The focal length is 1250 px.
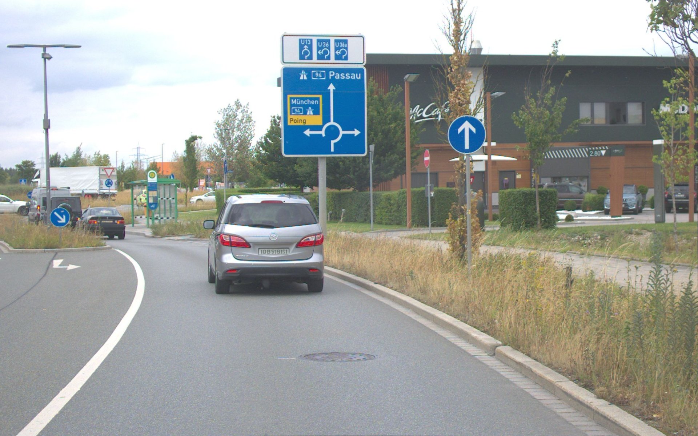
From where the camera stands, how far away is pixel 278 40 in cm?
3563

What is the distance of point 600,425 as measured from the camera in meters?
8.35

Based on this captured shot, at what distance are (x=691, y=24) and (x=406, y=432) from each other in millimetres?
3748

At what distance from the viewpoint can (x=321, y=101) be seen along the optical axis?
118 feet

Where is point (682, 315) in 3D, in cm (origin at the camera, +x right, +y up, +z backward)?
(285, -86, -1058)

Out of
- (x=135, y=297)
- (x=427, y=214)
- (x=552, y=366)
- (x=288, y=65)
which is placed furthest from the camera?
(x=427, y=214)

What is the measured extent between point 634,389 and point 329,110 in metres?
27.8

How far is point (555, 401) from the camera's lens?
9.37 m

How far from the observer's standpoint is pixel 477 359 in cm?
1163

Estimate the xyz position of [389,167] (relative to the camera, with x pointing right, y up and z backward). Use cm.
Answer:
(197, 210, -5702)

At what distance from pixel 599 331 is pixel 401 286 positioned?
30.0ft

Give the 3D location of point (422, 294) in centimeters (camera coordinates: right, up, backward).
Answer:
(109, -117, -1803)

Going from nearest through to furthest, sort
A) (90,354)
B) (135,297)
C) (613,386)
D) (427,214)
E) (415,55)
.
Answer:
(613,386) → (90,354) → (135,297) → (427,214) → (415,55)

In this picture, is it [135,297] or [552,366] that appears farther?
[135,297]

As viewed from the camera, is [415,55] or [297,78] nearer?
[297,78]

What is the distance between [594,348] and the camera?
34.1 feet

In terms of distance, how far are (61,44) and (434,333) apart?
32.9 meters

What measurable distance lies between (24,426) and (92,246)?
29903 millimetres

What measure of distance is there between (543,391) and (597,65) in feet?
227

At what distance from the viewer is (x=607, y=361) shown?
9.72 meters

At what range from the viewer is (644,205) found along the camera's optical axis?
66.0m

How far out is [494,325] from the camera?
1382 centimetres

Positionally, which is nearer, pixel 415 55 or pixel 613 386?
pixel 613 386
